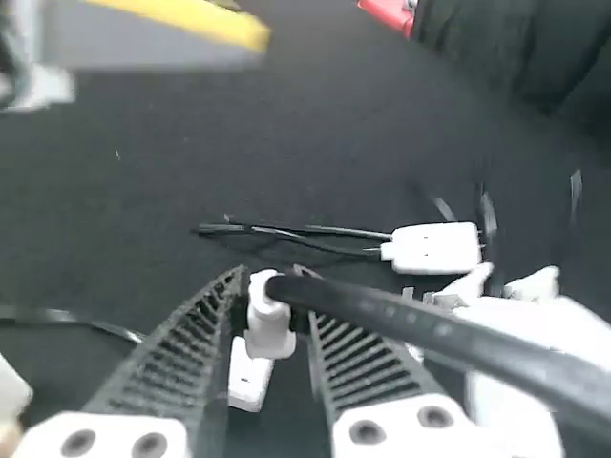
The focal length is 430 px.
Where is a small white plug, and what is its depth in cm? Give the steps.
Location: (267, 323)
Edges: (246, 318), (290, 311)
Span in pixels = √((290 − 246)² + (318 − 311)²) = 45 px
Actual span ≈ 1.2 cm
Depth = focal length × actual span ÷ span in pixels = 430 × 1.2 ÷ 45 = 11.5 cm
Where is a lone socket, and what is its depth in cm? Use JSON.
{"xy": [249, 380], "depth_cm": 21.9}
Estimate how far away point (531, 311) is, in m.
0.25
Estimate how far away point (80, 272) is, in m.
0.27
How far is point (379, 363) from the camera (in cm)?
9.0
